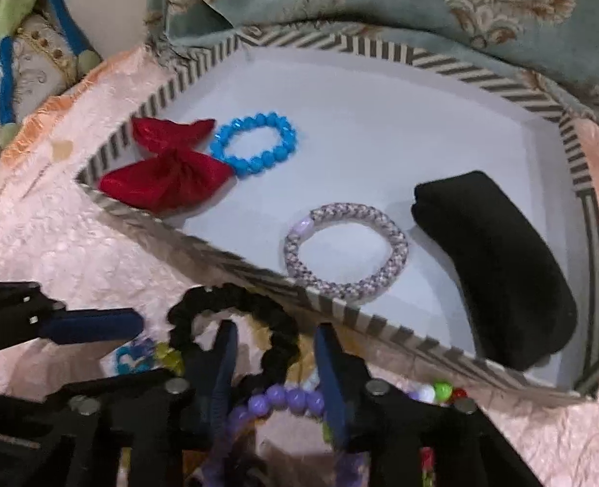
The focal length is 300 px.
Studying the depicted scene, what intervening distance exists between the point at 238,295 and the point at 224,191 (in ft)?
0.244

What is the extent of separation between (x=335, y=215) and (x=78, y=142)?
0.334 m

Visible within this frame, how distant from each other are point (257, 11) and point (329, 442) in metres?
0.405

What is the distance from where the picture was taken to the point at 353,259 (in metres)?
0.147

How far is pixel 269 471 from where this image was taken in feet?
0.301

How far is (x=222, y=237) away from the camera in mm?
164

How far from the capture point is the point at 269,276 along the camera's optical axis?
112 mm

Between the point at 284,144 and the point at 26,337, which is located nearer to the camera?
the point at 26,337

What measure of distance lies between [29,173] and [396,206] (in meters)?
0.432

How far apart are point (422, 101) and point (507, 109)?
0.080 meters

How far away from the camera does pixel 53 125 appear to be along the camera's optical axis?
0.315 meters

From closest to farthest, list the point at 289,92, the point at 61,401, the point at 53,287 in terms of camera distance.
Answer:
the point at 61,401 → the point at 53,287 → the point at 289,92

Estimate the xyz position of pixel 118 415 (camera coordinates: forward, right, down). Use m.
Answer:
(0.057, -0.046, 0.045)

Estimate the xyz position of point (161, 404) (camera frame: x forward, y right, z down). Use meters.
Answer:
(0.064, -0.036, 0.043)

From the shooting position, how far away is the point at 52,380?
120mm

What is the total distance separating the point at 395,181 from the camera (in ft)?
0.557

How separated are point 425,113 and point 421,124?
1.6 cm

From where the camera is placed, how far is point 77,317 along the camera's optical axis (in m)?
0.113

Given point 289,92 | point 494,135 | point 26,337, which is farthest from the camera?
point 289,92

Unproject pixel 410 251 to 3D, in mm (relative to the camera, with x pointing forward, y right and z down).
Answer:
(146, 58, 4)

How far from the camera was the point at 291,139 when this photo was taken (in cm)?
19.0

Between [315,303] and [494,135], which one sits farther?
[494,135]
